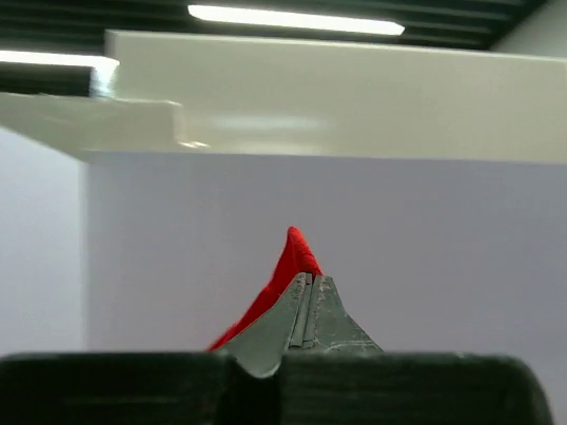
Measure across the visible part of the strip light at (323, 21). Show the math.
Physical size ≈ 170.5 cm
Edges: (188, 11), (404, 28)
Size in the image = √((404 − 188)² + (28 − 11)²) = 217 px
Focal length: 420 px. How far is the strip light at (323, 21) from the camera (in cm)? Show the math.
Depth = focal length × physical size ÷ size in the image = 420 × 170.5 ÷ 217 = 330.0 cm
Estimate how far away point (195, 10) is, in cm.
305.0
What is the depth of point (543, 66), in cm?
97.2
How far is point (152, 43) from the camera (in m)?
0.887
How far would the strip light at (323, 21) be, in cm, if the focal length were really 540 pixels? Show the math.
Depth = focal length × physical size ÷ size in the image = 540 × 170.5 ÷ 217 = 424.3 cm
